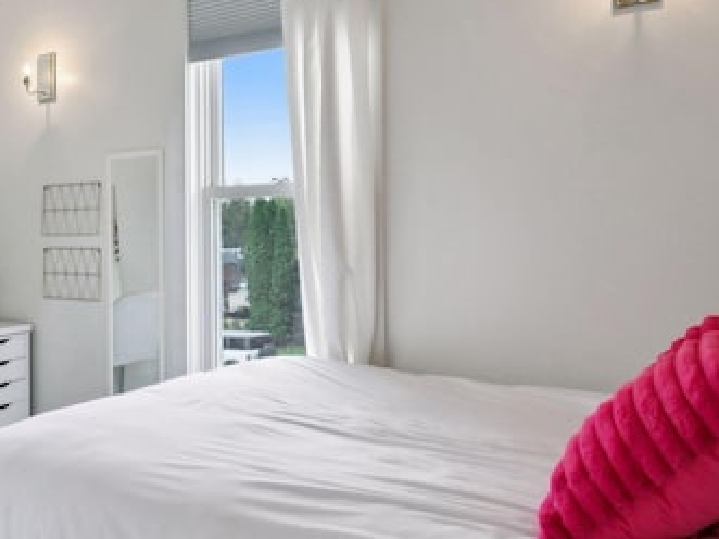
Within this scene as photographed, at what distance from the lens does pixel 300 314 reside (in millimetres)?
3013

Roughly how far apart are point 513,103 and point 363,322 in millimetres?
920

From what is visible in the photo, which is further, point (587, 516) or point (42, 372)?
point (42, 372)

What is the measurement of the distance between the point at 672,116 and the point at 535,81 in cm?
43

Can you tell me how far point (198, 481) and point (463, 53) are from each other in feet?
5.70

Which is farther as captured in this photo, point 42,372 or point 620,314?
point 42,372

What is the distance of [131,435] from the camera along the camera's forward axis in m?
1.56

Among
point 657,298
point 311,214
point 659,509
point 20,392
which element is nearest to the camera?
point 659,509

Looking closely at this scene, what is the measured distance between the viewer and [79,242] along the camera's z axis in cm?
344

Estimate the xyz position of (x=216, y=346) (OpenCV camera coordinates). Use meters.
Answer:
(-0.64, 0.34, 3.16)

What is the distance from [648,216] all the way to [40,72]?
9.58 ft

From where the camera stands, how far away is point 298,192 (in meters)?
2.70

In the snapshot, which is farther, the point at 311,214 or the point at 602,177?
the point at 311,214

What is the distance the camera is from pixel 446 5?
2491 millimetres

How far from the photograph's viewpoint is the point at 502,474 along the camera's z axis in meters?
1.43

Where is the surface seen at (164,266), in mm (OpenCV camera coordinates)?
(-891, -16, 3200)

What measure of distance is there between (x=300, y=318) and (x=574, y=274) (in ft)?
3.82

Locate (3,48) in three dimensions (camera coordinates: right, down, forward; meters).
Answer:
(-1.92, -1.19, 3.68)

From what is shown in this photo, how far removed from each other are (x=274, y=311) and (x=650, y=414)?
7.05 feet

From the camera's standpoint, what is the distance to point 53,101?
138 inches

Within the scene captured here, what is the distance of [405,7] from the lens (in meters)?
2.57

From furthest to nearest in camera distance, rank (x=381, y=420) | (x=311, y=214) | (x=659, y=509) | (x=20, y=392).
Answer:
(x=20, y=392), (x=311, y=214), (x=381, y=420), (x=659, y=509)

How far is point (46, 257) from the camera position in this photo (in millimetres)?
3563
